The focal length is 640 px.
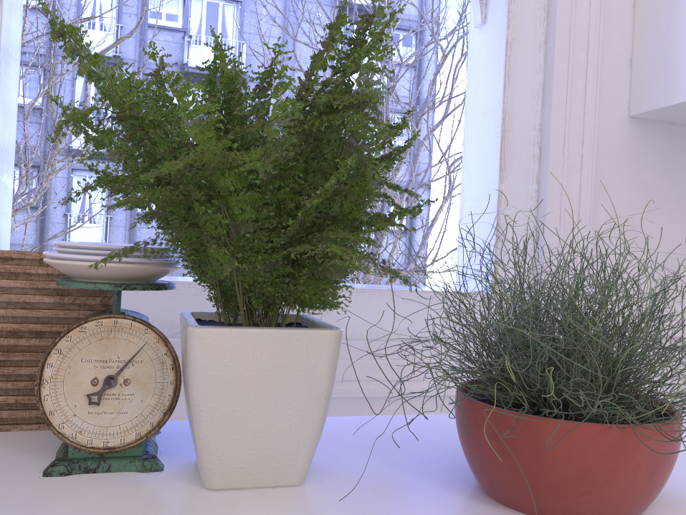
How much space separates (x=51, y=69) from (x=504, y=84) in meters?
1.91

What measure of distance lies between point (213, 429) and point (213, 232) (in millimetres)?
200

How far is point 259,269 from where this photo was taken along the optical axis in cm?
67

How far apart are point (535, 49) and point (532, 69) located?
0.05 metres

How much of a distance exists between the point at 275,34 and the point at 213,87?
4.24 meters

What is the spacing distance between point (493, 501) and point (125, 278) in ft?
1.57

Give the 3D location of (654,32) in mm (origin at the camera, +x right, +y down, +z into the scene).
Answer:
(702, -506, 1432)

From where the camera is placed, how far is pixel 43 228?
417 cm

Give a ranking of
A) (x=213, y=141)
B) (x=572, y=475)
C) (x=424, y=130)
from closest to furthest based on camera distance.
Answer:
(x=213, y=141) → (x=572, y=475) → (x=424, y=130)

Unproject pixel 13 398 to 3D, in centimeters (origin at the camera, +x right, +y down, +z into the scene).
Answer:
(-43, 18, 83)

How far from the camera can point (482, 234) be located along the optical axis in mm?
1493

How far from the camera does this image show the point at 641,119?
59.4 inches

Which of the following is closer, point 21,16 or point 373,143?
point 373,143

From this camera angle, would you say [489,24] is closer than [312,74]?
No

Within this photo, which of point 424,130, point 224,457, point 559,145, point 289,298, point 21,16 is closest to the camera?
point 224,457

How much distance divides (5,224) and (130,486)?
795mm

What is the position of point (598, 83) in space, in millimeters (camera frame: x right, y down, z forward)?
(581, -396, 1448)

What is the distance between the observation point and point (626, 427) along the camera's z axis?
569 millimetres

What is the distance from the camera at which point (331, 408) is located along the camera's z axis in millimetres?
1291

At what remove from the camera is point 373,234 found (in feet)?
16.0

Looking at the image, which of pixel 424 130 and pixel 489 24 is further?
pixel 424 130

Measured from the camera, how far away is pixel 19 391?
2.76 ft

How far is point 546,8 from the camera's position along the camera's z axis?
1.47 metres
